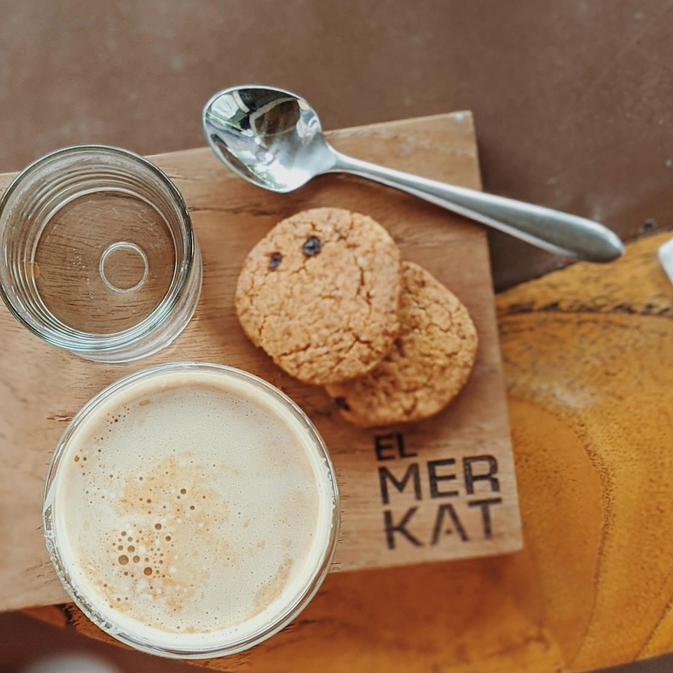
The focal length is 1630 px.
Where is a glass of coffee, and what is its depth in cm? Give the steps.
Pixel: (192, 511)
Opposite edges: (183, 362), (198, 656)
Span in the image = √((198 - 183)² + (656 - 362)²) = 294 px
Real span ≈ 9.3 cm
Depth = focal length × real span / span in the image = 1630 × 9.3 / 294 = 51.6 cm
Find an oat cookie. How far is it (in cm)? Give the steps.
Pixel: (322, 294)
Opposite edges: (301, 378), (344, 210)
Span in the image = √((344 - 301)² + (378 - 210)²) = 173 px
Real span ≈ 5.3 cm
Depth = focal length × real span / span in the image = 1630 × 5.3 / 173 = 49.9 cm
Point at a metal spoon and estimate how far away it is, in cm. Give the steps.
Pixel: (304, 155)
Opposite edges: (204, 114), (620, 254)
Span in the image = √((620 - 204)² + (254 - 114)²) = 439 px
Real span ≈ 13.9 cm
Depth = focal length × real span / span in the image = 1630 × 13.9 / 439 = 51.6 cm
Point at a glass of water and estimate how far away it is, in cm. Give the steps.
Pixel: (96, 254)
Opposite edges: (28, 167), (169, 344)
Span in the image = √((169 - 28)² + (344 - 167)²) = 226 px
Real span ≈ 7.4 cm
Depth = focal length × real span / span in the image = 1630 × 7.4 / 226 = 53.4 cm
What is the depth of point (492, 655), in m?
0.534
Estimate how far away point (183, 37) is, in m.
0.537
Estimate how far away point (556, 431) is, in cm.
53.1
